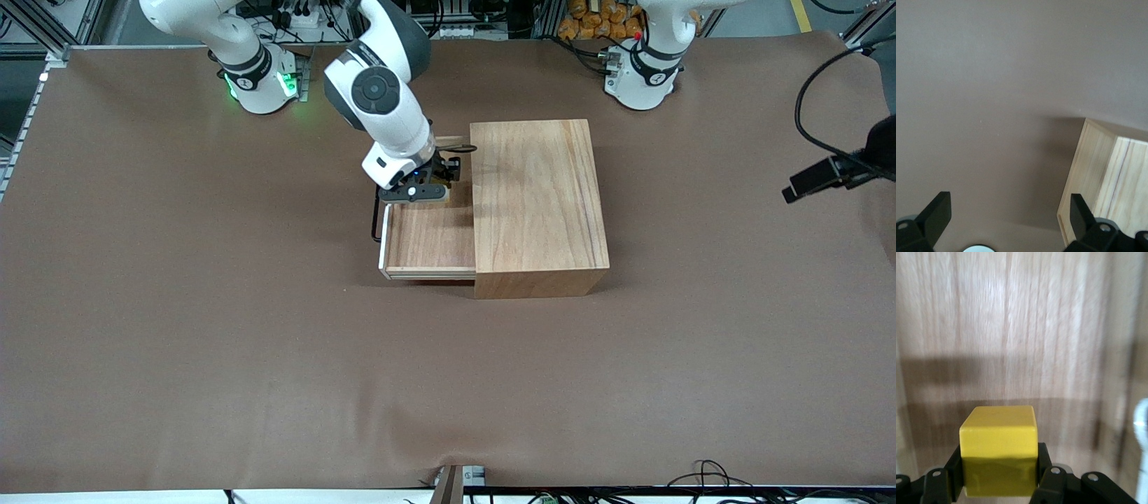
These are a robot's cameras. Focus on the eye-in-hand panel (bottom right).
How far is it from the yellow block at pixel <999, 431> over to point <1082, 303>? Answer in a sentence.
The straight-line distance between the yellow block at pixel <999, 431> and point <1082, 303> is 5.3 inches.
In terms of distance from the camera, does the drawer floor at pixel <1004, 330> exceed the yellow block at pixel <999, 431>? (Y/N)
Y.
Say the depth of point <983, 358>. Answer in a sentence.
The distance from the camera to point <983, 358> is 7.7 inches.
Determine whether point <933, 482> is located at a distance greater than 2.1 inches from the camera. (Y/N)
Y.
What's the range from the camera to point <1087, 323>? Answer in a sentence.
From where the picture was taken, point <1087, 323> is about 7.3 inches away.
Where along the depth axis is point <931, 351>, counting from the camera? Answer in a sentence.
Point <931, 351> sits 7.6 inches from the camera.
